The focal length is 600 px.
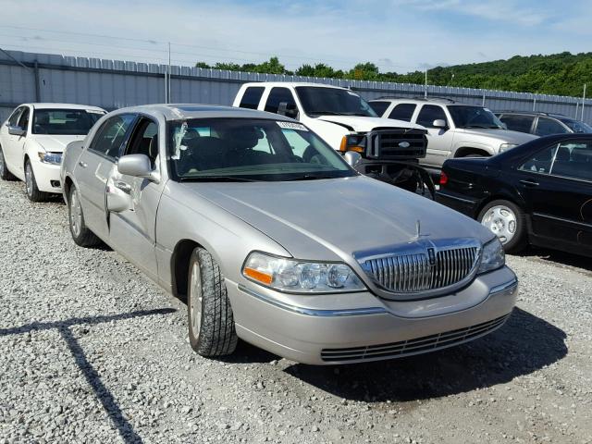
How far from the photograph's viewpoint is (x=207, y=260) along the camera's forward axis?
3.71 metres

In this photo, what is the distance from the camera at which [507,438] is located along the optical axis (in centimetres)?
317

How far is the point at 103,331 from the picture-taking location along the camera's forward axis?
168 inches

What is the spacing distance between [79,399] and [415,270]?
2006mm

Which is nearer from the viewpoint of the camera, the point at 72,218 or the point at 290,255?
the point at 290,255

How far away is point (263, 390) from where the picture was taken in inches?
140

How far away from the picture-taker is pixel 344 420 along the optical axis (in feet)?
10.8

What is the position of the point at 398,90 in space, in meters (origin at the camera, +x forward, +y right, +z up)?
(23.16, 3.93, 5.07)

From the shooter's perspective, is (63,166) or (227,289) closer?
(227,289)

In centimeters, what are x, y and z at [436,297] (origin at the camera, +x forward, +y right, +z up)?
(346, 80, -43)

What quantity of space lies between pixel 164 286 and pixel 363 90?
18807 millimetres

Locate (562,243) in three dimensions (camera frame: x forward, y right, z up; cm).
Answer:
(636, 282, -23)

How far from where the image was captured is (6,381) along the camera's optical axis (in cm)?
350

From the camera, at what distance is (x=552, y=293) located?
5629 millimetres

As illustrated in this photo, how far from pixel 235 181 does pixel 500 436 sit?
2.43 metres

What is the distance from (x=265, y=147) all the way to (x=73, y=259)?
2479 mm

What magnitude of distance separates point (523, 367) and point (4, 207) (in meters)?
7.32

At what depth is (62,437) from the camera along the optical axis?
299 centimetres

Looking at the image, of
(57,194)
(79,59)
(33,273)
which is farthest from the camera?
(79,59)

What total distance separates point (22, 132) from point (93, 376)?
6626mm

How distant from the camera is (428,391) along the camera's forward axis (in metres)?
3.63

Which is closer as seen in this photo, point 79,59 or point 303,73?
point 79,59

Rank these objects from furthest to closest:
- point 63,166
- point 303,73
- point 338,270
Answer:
point 303,73
point 63,166
point 338,270
